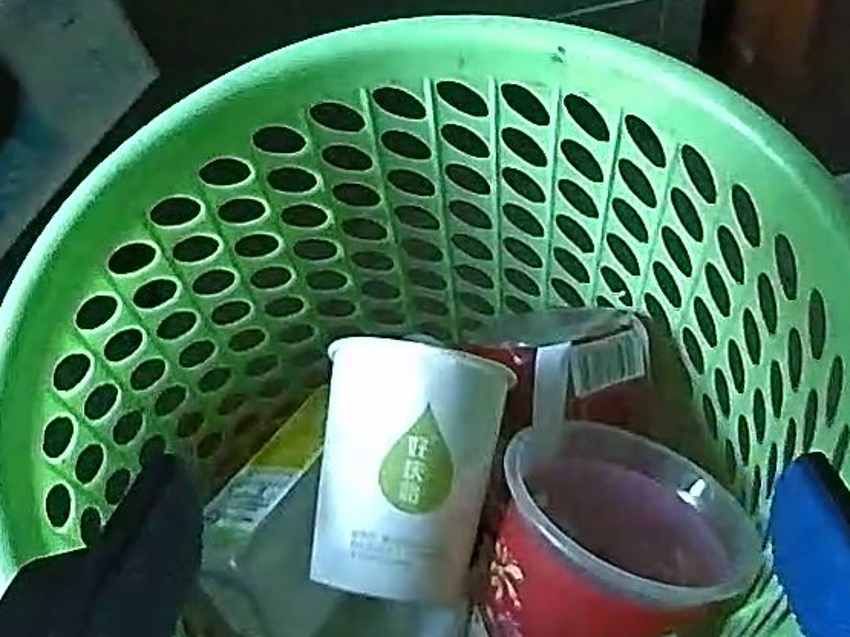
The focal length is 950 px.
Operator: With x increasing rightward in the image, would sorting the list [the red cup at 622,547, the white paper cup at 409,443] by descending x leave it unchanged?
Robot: yes
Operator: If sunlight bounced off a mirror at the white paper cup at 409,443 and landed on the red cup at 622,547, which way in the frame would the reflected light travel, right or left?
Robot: right
